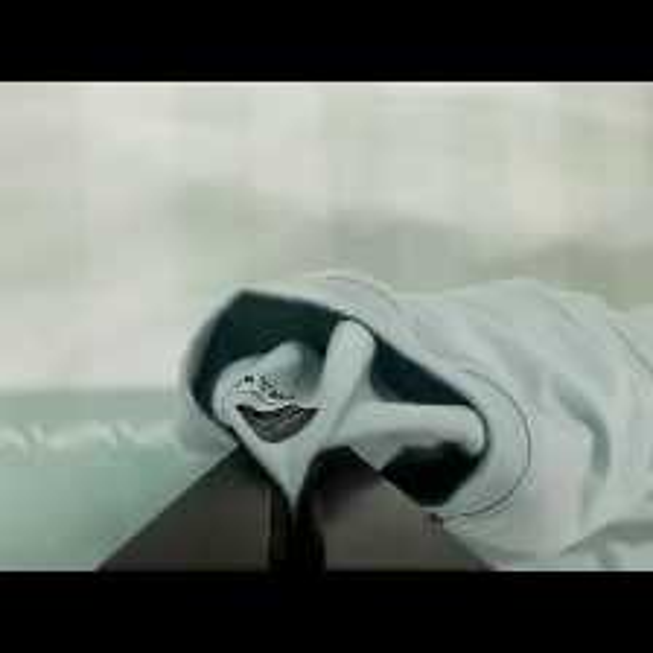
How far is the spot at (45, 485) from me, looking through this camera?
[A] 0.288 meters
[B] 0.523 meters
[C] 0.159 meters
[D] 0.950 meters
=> [A]
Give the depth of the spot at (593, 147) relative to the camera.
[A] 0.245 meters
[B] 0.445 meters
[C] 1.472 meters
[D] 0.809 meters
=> [B]
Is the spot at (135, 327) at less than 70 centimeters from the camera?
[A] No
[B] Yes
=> [B]
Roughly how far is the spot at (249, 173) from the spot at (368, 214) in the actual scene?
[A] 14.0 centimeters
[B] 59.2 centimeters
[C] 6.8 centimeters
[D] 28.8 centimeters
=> [C]
